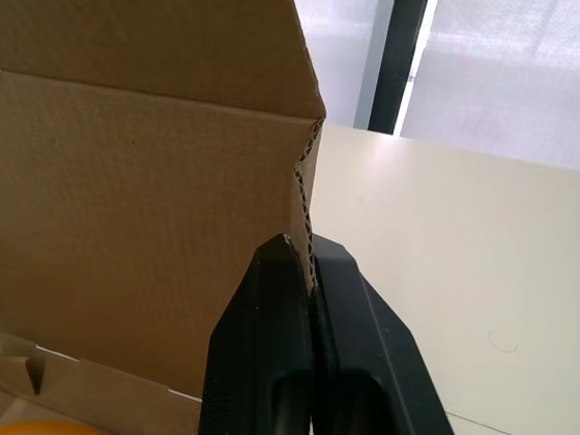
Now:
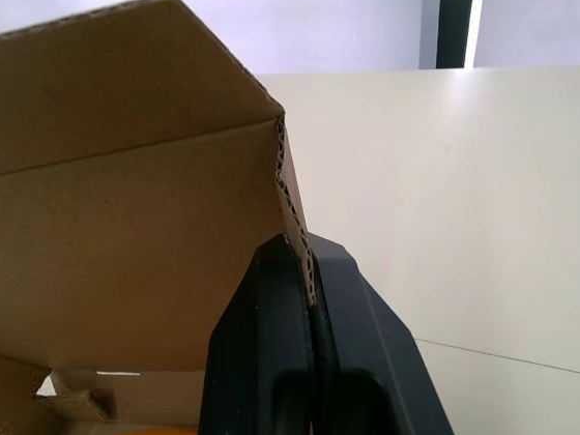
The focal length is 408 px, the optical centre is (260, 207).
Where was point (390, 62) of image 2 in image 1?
[329, 118]
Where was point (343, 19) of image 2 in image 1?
hidden
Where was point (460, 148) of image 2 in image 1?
[375, 202]
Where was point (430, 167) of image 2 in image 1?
[347, 213]
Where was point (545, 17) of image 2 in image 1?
[460, 109]
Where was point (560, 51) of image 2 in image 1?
[469, 140]
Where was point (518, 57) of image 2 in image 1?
[436, 138]
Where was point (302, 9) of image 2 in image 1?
hidden
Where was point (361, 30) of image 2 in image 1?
hidden
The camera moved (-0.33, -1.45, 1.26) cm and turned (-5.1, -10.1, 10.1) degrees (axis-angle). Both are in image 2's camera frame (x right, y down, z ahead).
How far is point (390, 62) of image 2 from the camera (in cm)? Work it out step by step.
Match in image 1: (329, 118)
Lens distortion: small
Without the rotation = (329, 118) rotated by (5.1, 10.1, -10.1) degrees = (387, 56)
Parallax in y = 56 - 62 = -6 px, too small to triangulate
Estimated depth ~ 80.4 cm
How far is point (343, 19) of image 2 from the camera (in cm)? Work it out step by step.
Match in image 1: hidden, so can't triangulate
Estimated depth ~ 78.1 cm
